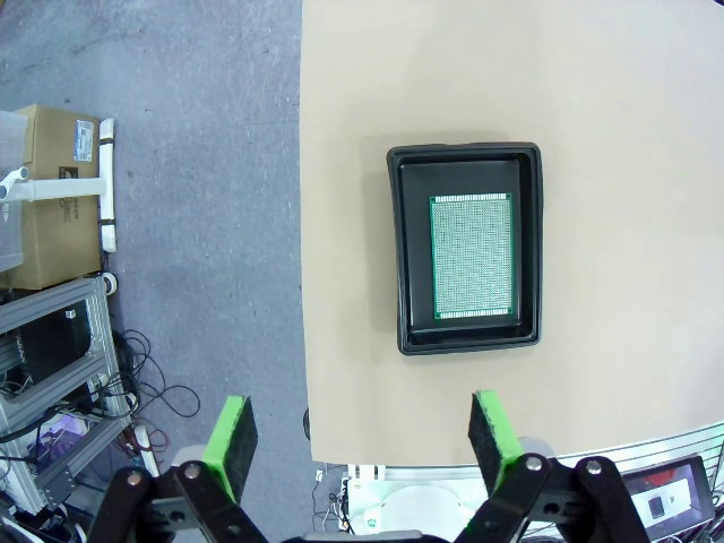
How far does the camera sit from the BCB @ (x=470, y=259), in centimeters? 38.3 centimeters, roughly.
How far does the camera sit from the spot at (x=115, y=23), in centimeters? 113.2 centimeters, roughly.
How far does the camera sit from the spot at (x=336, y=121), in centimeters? 36.5 centimeters, roughly.
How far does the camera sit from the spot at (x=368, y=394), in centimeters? 42.1 centimeters, roughly.
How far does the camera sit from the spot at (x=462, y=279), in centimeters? 38.8 centimeters, roughly.
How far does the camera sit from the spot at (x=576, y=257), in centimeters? 37.7 centimeters, roughly.
